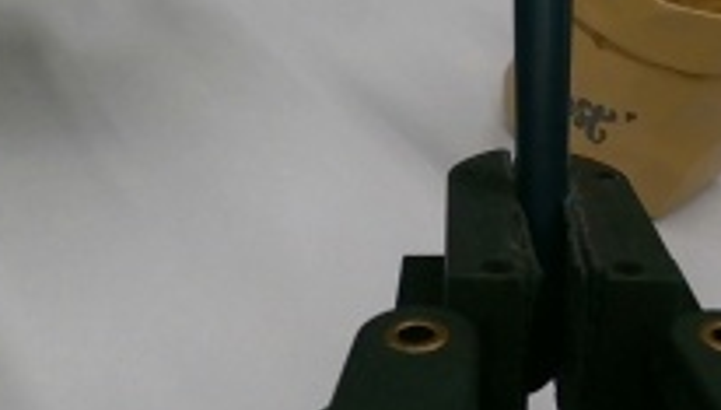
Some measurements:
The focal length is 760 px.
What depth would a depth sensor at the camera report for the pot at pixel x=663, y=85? 209 millimetres
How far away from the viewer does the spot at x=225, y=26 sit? 320 millimetres
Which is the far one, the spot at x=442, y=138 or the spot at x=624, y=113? The spot at x=442, y=138
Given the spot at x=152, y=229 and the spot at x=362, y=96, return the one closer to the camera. The spot at x=152, y=229
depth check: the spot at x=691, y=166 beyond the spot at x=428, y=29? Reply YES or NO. NO
